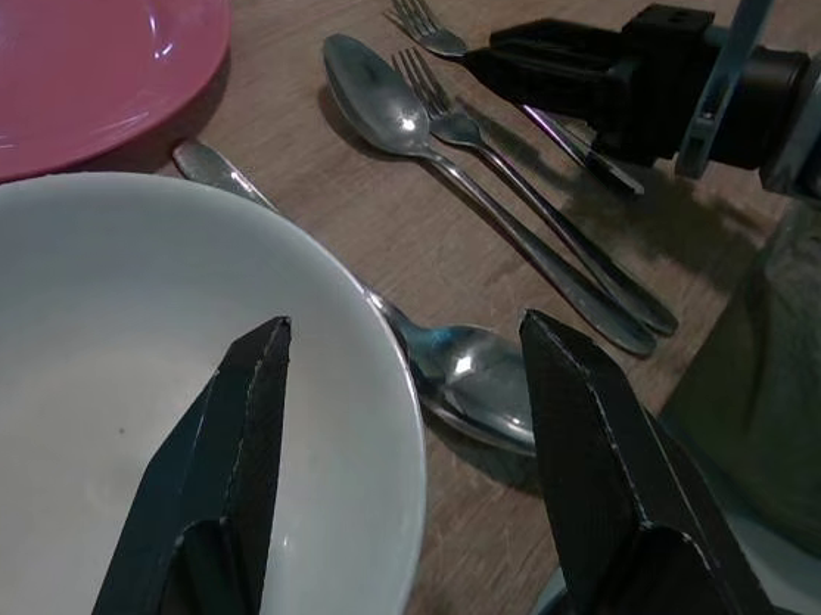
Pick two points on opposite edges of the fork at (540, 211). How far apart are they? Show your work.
True size ≈ 18.5 cm
Edges: (391, 57), (656, 331)
Size in the image = sqrt((656 - 391)^2 + (331 - 57)^2) = 381 px
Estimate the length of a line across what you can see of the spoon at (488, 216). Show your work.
True size ≈ 18.1 cm
Edges: (324, 48), (610, 340)
Size in the image = sqrt((610 - 324)^2 + (340 - 48)^2) = 409 px
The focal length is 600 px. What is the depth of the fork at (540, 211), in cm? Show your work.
Distance = focal length * true size / size in the image = 600 * 18.5 / 381 = 29.1 cm
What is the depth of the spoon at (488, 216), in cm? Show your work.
Distance = focal length * true size / size in the image = 600 * 18.1 / 409 = 26.6 cm
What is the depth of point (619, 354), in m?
0.245
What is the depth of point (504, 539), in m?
0.190
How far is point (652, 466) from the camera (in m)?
0.071
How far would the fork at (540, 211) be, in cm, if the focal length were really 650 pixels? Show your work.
Distance = focal length * true size / size in the image = 650 * 18.5 / 381 = 31.6 cm
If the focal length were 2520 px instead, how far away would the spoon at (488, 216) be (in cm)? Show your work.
Distance = focal length * true size / size in the image = 2520 * 18.1 / 409 = 111.5 cm
